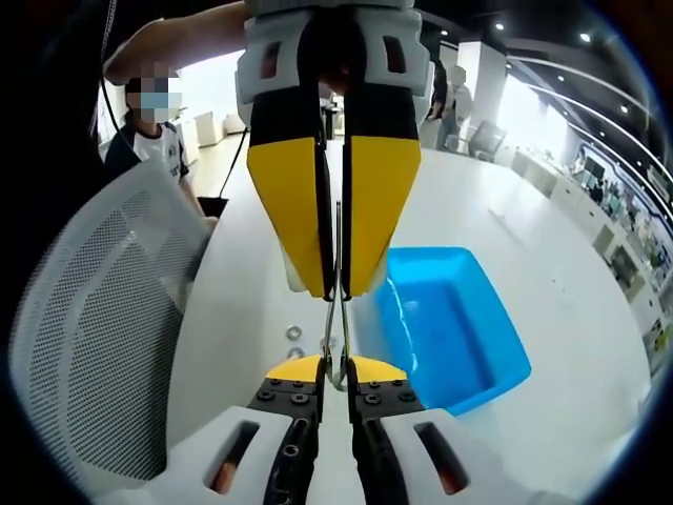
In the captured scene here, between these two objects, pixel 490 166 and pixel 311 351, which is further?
pixel 490 166

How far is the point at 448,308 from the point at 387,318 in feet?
0.284

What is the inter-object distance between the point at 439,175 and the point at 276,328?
22.35 inches

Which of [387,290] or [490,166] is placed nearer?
[387,290]

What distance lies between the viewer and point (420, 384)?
0.554 feet

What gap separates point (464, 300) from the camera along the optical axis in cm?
23.3

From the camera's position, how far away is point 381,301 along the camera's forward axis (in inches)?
8.80

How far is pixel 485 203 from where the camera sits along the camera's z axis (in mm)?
458

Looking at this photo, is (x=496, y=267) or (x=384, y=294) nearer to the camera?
(x=384, y=294)

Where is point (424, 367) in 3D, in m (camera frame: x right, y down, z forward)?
(0.080, 0.105, 0.182)

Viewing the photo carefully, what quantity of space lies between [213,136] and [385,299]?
4164 millimetres

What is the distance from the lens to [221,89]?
280.0 cm

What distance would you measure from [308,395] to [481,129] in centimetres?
266.1

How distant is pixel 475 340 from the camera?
0.198 metres

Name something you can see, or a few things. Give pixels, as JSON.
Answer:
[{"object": "thin metal tweezers", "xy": [339, 325]}]

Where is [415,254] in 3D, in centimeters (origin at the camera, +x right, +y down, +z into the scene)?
(8.1, -0.3, 22.7)

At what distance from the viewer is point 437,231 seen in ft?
1.136

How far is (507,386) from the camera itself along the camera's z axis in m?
0.118
